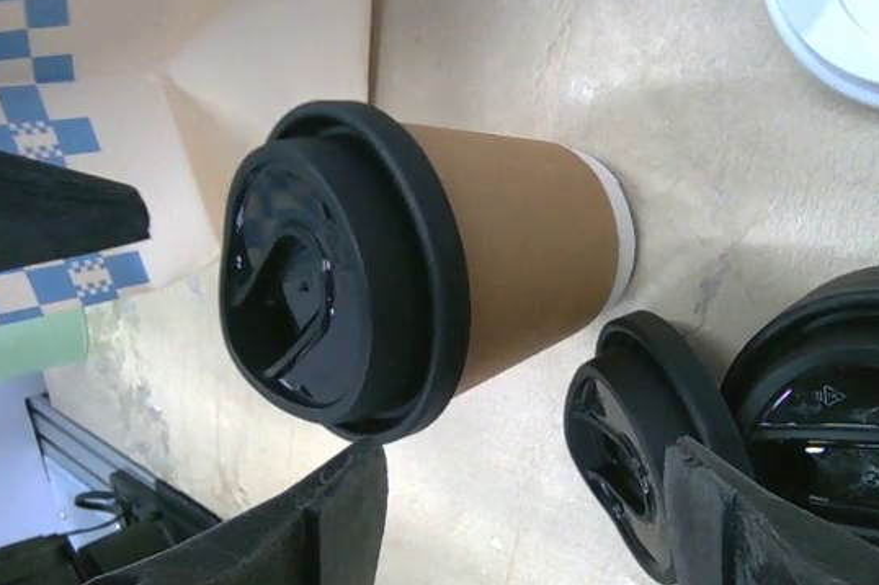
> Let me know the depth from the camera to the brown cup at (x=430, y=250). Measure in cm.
It's 16.0 cm away.
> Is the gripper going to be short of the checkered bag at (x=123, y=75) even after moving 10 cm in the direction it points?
yes
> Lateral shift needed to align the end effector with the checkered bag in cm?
14.2 cm to the left, approximately.
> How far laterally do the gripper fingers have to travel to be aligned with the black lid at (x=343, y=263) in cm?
Best guess: 4.2 cm to the left.
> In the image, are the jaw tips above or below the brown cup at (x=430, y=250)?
The jaw tips appear below the brown cup at (x=430, y=250) in the image.
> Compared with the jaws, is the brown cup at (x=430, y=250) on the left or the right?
Left, no doubt.
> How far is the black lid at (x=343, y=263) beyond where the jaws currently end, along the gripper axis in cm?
Roughly 4.0 cm ahead of the tips.
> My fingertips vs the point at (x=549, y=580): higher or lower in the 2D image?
In the 2D image, the fingertips appear higher than the point at (x=549, y=580).
